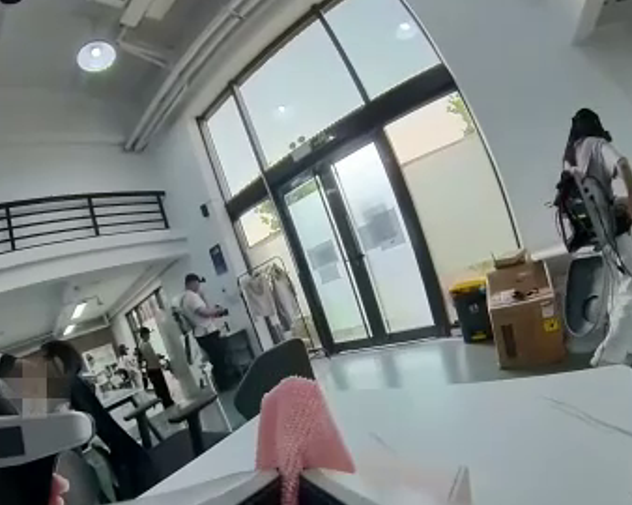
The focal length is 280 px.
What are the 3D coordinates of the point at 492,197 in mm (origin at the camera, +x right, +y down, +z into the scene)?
(1613, -572, 2502)

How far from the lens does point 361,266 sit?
324.4cm

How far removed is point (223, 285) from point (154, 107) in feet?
9.854

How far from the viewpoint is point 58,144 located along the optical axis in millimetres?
3578

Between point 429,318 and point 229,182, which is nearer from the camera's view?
point 429,318

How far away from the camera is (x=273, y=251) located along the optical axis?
3.926 meters

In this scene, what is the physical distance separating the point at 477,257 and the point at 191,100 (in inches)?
174.92

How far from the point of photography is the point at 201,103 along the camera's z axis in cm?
423.7

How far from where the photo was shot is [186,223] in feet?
14.695

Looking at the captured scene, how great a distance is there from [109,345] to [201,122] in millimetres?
4783

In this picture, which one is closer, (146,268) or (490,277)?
(490,277)

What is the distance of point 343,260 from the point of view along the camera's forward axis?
132.57 inches

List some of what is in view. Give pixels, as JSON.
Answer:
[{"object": "pink mesh cloth", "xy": [294, 423]}]

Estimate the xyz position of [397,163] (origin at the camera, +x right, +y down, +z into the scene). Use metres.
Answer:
(0.823, -0.925, 2.959)

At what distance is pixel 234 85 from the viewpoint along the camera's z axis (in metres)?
4.021

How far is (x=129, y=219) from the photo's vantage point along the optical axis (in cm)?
413.6

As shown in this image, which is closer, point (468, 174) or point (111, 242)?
point (468, 174)

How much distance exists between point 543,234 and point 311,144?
8.388ft
